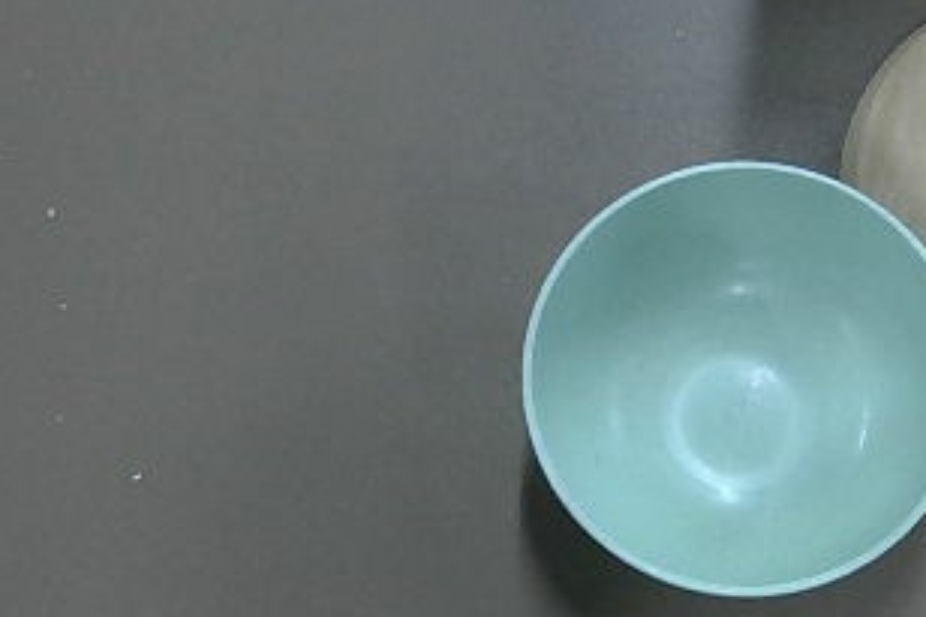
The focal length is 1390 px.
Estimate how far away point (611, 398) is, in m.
0.447
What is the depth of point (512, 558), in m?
0.460
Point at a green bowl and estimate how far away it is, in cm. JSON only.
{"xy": [744, 362], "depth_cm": 45.8}
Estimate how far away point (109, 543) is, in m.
0.465
